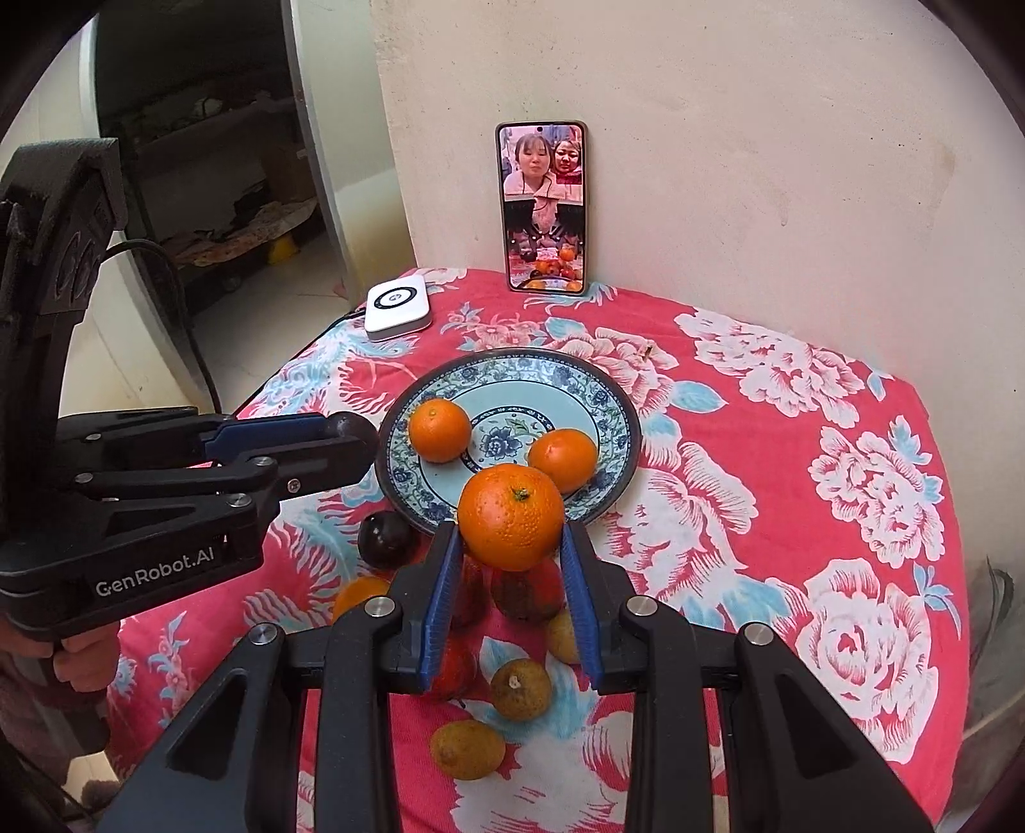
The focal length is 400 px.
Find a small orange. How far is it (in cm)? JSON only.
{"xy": [564, 452], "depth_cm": 18.1}
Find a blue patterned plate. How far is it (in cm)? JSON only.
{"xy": [514, 395], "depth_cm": 25.4}
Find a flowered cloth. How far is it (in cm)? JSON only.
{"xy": [788, 498], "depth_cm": 18.2}
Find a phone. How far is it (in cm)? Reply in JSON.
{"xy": [542, 157], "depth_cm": 26.7}
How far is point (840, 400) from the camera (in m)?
0.228
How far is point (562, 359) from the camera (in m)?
0.259
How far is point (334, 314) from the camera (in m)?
1.533
